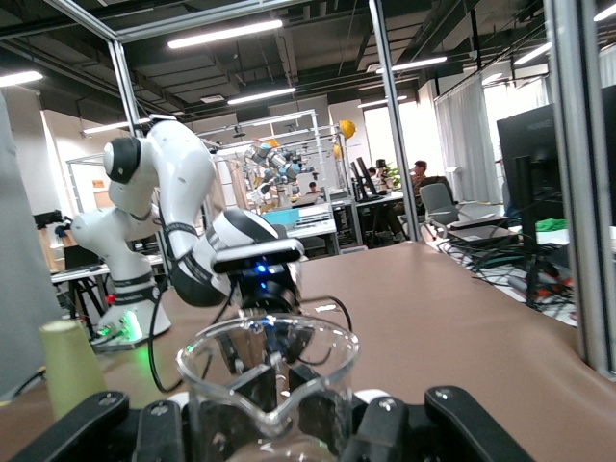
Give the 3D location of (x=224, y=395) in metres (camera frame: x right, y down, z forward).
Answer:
(-0.024, 0.046, 0.104)

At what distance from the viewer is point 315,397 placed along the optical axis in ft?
0.341

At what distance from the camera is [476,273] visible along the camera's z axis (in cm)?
110.9

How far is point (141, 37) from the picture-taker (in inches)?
64.37

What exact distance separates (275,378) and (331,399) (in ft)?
0.090

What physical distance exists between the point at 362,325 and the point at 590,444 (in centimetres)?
50.3

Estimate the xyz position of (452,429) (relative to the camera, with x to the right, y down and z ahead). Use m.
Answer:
(0.035, 0.049, 0.091)

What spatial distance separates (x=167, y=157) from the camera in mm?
691

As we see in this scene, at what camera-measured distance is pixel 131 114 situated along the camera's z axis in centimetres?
159.7

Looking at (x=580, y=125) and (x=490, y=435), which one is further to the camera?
(x=580, y=125)

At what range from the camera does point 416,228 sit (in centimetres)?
168.1

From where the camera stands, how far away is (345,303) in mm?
1070

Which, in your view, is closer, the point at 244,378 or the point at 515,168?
the point at 244,378

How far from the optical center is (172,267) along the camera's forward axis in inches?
24.40

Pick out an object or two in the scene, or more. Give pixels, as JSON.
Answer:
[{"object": "beaker", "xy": [274, 372]}]

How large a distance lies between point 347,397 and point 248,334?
1.95 inches

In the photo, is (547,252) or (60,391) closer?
(60,391)

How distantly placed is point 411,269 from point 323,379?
1238 mm
